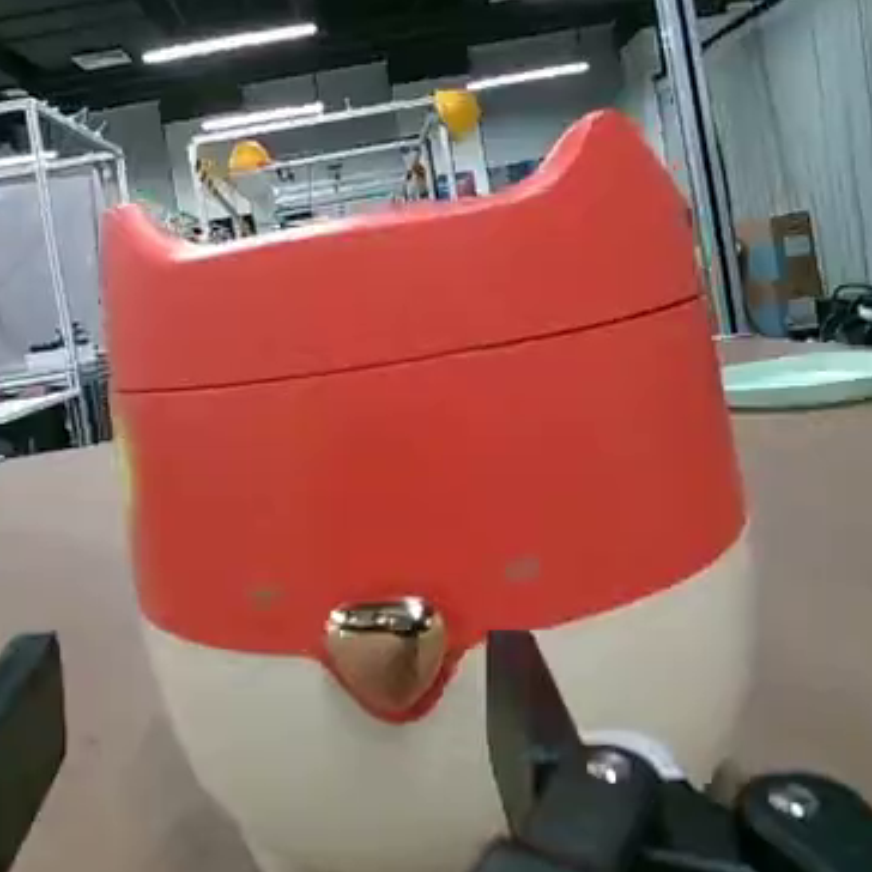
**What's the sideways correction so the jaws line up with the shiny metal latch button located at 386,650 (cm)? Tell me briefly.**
2.0 cm to the right, roughly.

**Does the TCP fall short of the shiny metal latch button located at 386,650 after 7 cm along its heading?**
no

